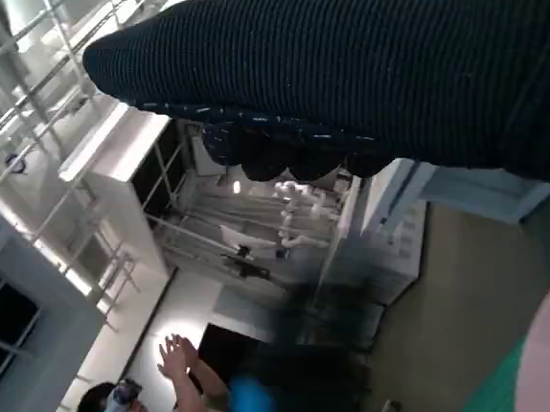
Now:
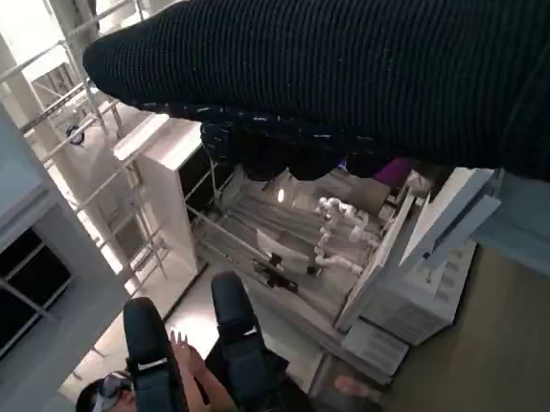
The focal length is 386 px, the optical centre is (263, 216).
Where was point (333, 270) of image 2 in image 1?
[300, 250]
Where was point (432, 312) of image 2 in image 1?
[398, 271]
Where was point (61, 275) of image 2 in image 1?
[28, 310]
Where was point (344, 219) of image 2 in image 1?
[302, 199]
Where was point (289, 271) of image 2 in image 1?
[259, 259]
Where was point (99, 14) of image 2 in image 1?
[15, 35]
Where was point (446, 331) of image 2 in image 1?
[414, 287]
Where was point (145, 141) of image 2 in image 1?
[90, 158]
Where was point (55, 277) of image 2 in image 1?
[22, 313]
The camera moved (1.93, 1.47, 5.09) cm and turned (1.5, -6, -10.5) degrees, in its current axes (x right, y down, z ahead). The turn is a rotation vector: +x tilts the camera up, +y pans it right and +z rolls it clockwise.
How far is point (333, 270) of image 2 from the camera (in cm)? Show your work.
Match in image 1: (300, 250)
Lens distortion: small
Without the rotation = (300, 250) rotated by (-1.5, 6, 10.5) degrees = (333, 271)
Parallax in y = 271 - 270 = 1 px, too small to triangulate
Estimated depth: about 406.5 cm
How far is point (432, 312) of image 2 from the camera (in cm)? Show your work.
Match in image 1: (398, 271)
Lens distortion: small
Without the rotation = (398, 271) rotated by (-1.5, 6, 10.5) degrees = (432, 313)
Parallax in y = 313 - 312 = 1 px, too small to triangulate
Estimated depth: about 296.1 cm
